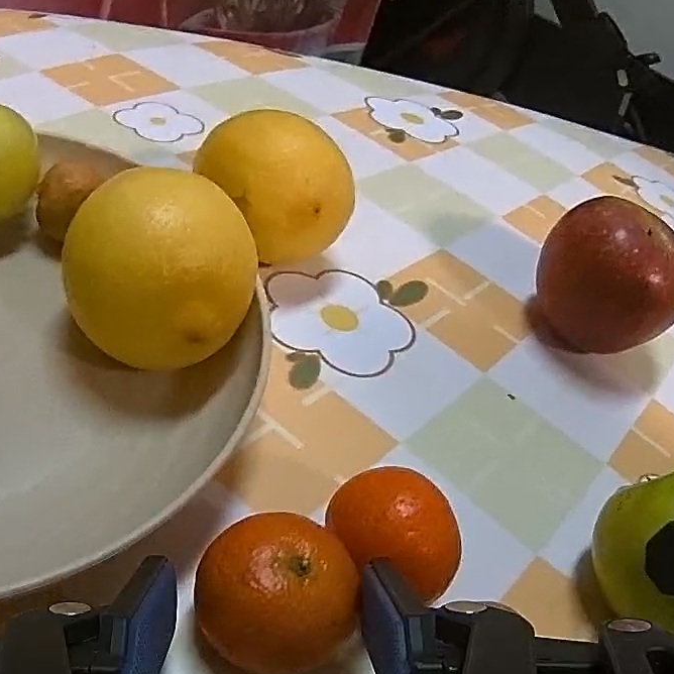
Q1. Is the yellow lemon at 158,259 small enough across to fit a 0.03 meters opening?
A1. no

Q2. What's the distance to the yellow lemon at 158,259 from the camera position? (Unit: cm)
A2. 19.0 centimeters

